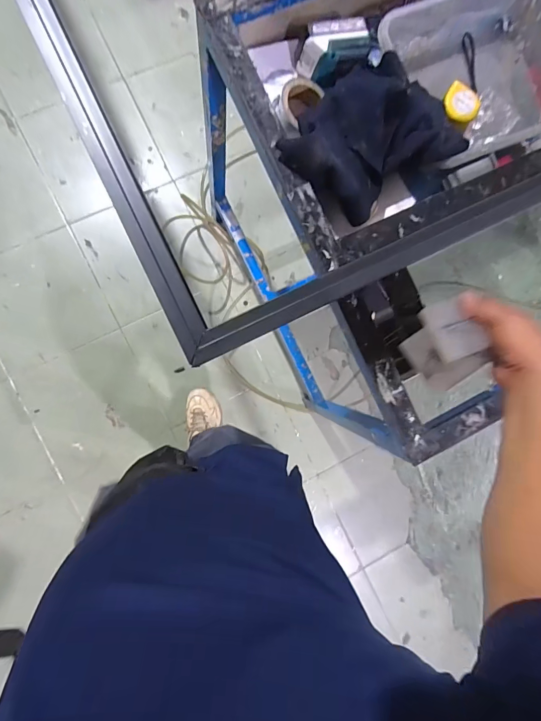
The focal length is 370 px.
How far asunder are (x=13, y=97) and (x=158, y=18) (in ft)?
1.943

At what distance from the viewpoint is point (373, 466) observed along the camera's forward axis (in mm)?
1411

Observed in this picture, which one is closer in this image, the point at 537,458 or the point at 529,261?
the point at 537,458

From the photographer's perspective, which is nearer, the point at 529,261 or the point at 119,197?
the point at 119,197

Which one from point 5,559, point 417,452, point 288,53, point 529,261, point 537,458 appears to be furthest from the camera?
point 529,261

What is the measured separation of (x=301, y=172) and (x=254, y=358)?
2.705 feet

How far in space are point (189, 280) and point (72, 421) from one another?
637 millimetres

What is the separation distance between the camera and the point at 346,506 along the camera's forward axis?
1402 mm

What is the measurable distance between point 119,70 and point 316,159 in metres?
1.200

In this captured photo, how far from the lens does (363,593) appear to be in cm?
134.8

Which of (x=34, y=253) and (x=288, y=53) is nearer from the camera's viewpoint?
(x=288, y=53)

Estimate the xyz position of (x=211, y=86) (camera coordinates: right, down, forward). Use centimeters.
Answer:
(-11.3, -52.2, 70.6)

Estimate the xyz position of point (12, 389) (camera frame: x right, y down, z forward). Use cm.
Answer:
(-86.4, 9.6, 124.1)

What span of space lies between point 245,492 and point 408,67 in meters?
0.844

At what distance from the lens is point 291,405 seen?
4.509 ft

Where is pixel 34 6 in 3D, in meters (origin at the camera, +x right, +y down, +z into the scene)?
(-0.270, -0.406, 0.425)

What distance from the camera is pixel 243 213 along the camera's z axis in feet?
4.561

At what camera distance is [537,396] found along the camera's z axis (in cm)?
40.6

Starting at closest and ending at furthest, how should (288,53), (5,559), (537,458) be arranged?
(537,458) → (288,53) → (5,559)

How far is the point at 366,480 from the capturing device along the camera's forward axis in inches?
55.56

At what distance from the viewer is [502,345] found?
0.441m

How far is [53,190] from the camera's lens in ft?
4.129

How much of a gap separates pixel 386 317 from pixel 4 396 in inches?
49.10
